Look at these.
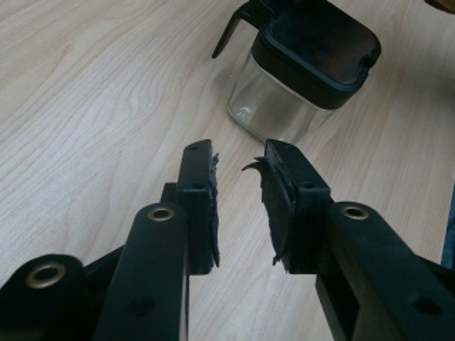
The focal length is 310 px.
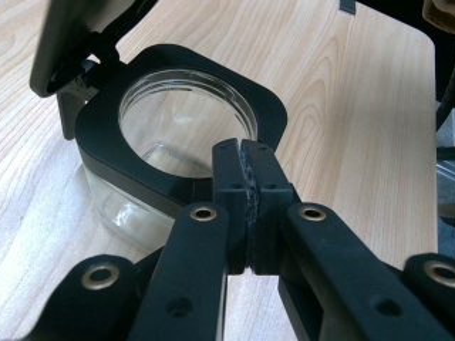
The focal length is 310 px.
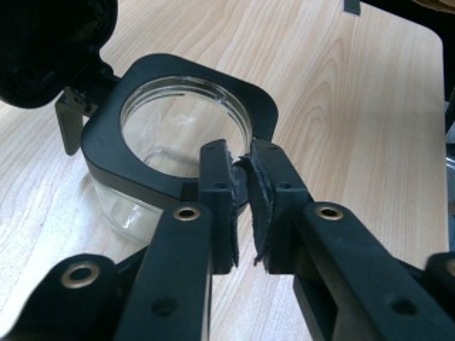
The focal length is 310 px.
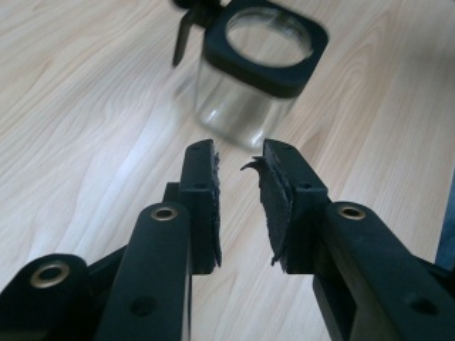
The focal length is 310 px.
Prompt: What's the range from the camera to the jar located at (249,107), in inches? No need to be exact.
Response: 8 in

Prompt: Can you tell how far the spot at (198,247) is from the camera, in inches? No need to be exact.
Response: 3 in

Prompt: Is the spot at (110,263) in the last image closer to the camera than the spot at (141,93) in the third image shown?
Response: Yes

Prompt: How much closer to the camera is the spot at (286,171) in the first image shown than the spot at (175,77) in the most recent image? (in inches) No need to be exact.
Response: 7 in

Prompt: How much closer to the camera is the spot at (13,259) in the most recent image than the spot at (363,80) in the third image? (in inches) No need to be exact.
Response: 5 in

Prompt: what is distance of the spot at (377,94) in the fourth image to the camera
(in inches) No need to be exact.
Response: 13 in

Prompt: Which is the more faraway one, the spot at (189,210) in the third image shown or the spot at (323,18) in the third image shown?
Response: The spot at (323,18) in the third image shown

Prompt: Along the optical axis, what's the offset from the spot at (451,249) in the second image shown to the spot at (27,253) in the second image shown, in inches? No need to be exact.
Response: -6 in

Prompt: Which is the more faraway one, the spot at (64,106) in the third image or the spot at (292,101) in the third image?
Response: The spot at (292,101) in the third image

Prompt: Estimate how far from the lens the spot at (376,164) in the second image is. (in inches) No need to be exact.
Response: 10 in

